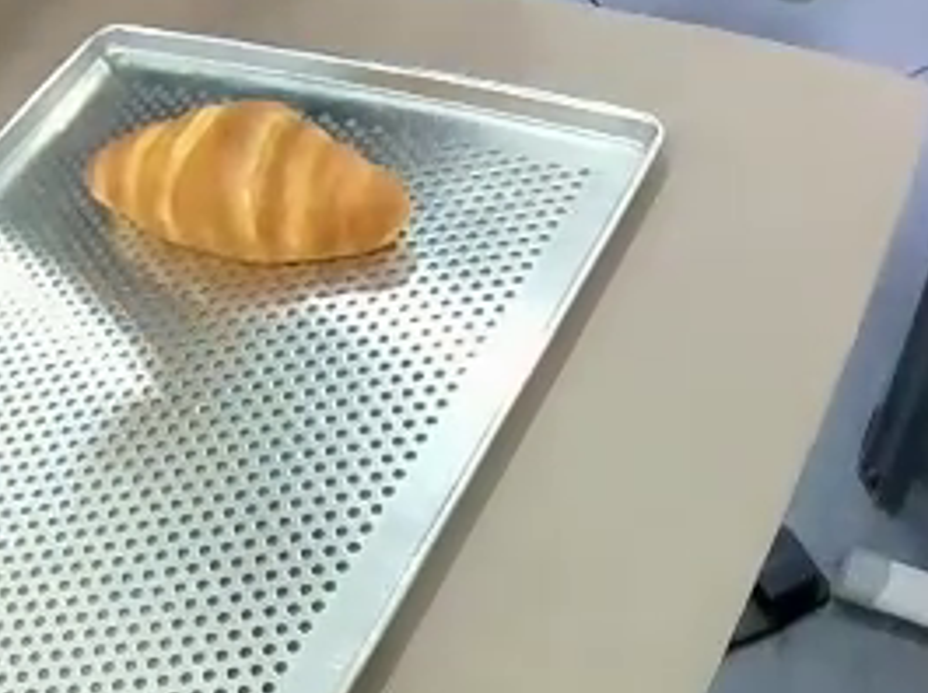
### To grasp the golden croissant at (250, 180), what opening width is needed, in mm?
About 67 millimeters, judging by the image.

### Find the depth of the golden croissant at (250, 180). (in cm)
47.7 centimeters from the camera.

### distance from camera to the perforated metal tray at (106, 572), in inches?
The camera is 17.4 inches from the perforated metal tray at (106, 572).

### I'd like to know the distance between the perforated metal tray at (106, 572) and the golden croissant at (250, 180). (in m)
~0.162 meters

